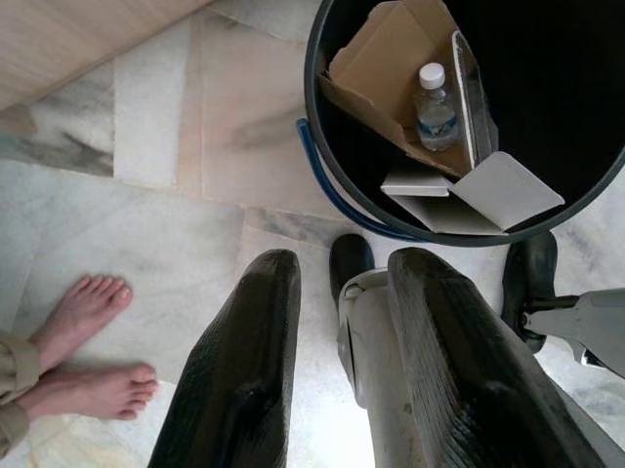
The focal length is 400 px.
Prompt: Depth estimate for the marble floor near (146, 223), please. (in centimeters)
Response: 67.5 cm.

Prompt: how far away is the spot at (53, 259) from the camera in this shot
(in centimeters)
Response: I'd say 69.2 cm.

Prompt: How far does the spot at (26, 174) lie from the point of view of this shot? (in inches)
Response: I'd say 27.3 in.

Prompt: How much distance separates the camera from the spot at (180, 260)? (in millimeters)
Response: I'd estimate 670 mm.

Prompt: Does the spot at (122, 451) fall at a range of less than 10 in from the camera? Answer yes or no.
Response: no

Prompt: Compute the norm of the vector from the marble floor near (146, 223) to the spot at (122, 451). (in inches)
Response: Somewhere around 15.9 in.

